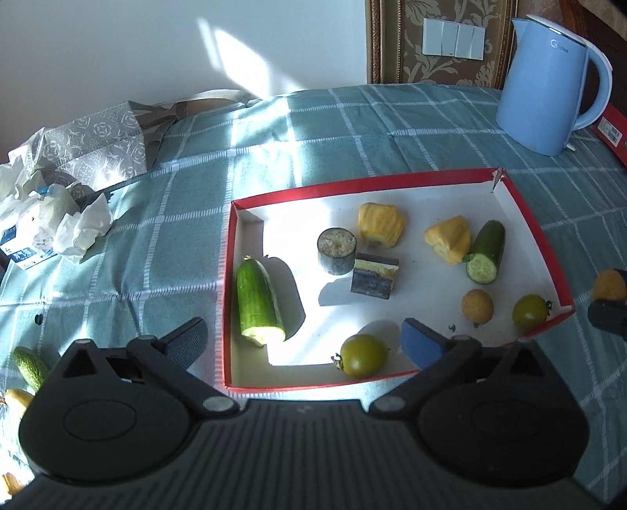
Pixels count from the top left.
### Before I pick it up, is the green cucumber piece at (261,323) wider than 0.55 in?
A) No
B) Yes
B) Yes

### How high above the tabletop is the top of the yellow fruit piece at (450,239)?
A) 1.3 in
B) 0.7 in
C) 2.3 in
A) 1.3 in

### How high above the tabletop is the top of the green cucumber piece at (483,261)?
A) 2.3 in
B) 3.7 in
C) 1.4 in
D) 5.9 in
C) 1.4 in

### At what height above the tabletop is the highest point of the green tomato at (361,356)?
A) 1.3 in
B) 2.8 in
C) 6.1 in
A) 1.3 in

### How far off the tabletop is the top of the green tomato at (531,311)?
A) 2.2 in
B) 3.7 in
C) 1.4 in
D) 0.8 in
C) 1.4 in

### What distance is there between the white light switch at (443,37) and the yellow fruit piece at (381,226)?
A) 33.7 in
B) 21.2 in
B) 21.2 in

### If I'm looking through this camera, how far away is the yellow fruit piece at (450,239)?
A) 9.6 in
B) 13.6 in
A) 9.6 in

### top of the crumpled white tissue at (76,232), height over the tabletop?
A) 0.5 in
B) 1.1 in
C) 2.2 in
C) 2.2 in

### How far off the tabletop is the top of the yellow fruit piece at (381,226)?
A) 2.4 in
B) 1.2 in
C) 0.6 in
B) 1.2 in

